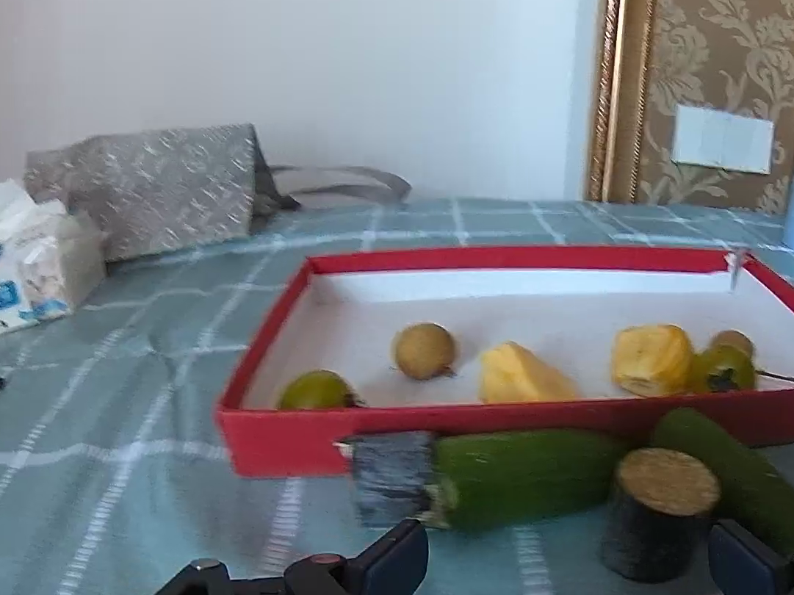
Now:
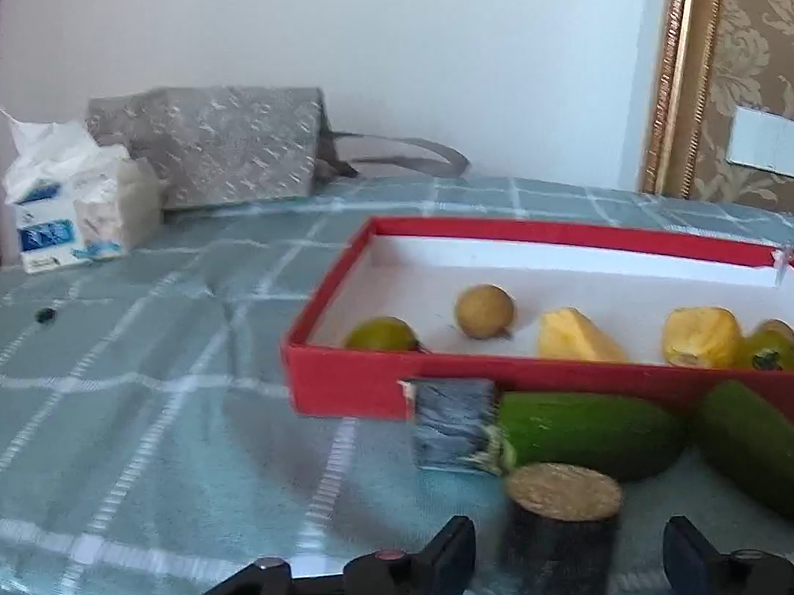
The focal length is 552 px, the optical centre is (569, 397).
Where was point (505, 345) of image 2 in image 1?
[448, 384]
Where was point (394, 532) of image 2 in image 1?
out of view
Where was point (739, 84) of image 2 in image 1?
[679, 83]
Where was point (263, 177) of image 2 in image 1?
[202, 220]
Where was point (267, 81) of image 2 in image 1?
[204, 118]
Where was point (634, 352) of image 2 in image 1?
[582, 380]
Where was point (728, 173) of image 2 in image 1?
[675, 173]
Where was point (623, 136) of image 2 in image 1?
[566, 145]
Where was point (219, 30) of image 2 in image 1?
[153, 70]
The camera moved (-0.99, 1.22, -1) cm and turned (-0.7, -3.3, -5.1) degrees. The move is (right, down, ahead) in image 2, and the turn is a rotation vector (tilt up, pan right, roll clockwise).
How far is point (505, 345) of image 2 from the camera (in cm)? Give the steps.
Match in image 1: (448, 384)
Lens distortion: small
Without the rotation = (448, 384) rotated by (0.7, 3.3, 5.1) degrees = (483, 368)
Disparity in y = 368 − 345 = 23 px
Pixels from centre = 368 − 397 = -29 px
Depth = (focal length × move down − pixels from centre × move ahead) ÷ disparity = (552 × 1.22 − (-29) × (-1)) ÷ 23 = (673.44 − 29) ÷ 23 = 644.44 ÷ 23 = 28.0 cm
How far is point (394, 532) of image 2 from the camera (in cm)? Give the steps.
Match in image 1: out of view, so can't triangulate
Estimated depth ≈ 17.1 cm
